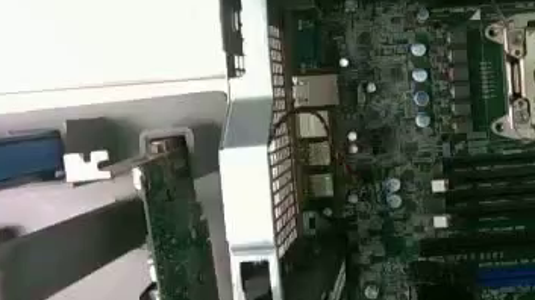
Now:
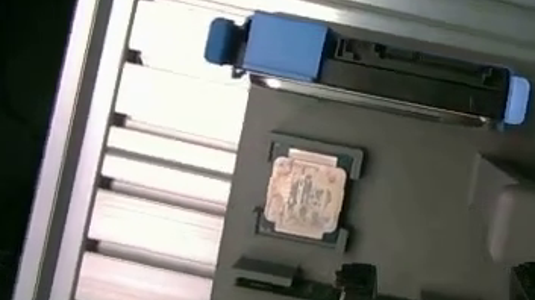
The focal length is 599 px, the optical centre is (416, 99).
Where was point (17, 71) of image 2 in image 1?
out of view
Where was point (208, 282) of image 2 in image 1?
out of view
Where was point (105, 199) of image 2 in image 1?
out of view
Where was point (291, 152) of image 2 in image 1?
out of view
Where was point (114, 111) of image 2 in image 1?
out of view
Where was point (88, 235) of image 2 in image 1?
out of view
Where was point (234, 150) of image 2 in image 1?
out of view
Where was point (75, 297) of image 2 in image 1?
out of view
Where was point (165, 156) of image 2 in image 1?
out of view
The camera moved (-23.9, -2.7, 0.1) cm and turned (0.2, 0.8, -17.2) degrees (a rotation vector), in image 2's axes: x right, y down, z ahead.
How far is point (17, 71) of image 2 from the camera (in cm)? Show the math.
Same point in image 1: out of view, so can't triangulate
Depth by eye: about 113.3 cm
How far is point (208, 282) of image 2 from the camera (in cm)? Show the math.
Same point in image 1: out of view, so can't triangulate
Depth by eye: about 36.4 cm
